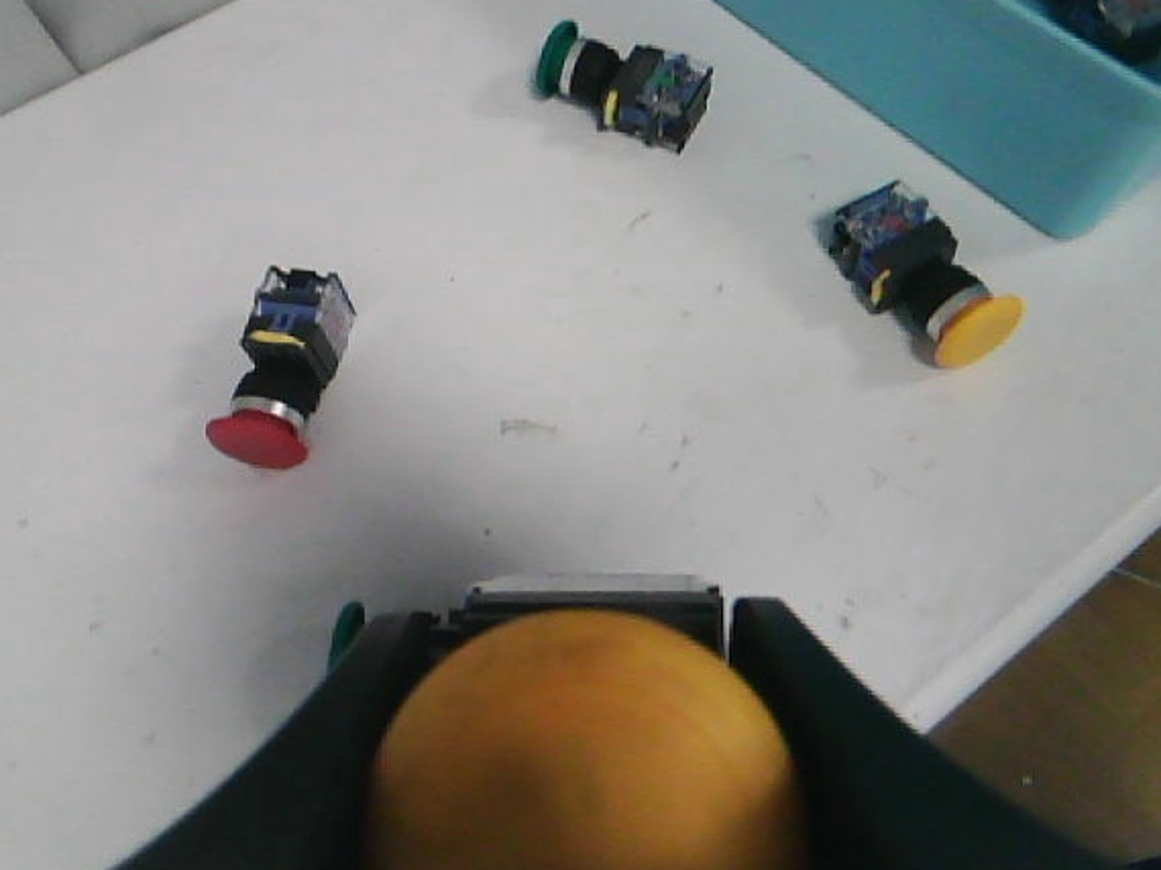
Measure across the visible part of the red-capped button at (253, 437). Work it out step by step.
True size ≈ 3.8 cm
Opposite edges: (208, 422), (306, 455)
Size in the image = √((306 − 208)² + (455 − 422)²) = 103 px
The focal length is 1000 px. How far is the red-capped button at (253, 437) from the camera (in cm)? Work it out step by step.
Distance = focal length × true size / size in the image = 1000 × 3.8 / 103 = 36.9 cm
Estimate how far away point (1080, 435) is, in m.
0.391
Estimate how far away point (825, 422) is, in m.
0.400
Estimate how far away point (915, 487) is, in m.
0.385
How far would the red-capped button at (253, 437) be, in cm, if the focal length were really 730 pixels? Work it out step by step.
Distance = focal length × true size / size in the image = 730 × 3.8 / 103 = 26.9 cm
